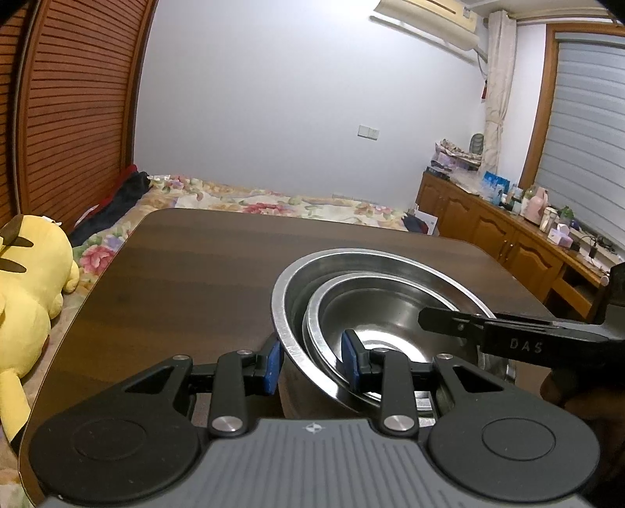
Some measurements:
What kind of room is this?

A bedroom

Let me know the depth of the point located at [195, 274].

Approx. 1.0 ft

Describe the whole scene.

A black and grey gripper with blue-tipped fingers is in front of two nested shiny metal bowls on a dark brown table. Behind the table is a bed with a floral cover, and a yellow plush toy sits on the left. A wooden cabinet with assorted items on top stands by the window on the right, and an air conditioner hangs high on the pale wall.

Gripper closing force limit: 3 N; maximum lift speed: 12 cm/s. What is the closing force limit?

3 N

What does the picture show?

A gripper is at a pair of nested metal bowls over a dark brown tabletop in a bedroom.

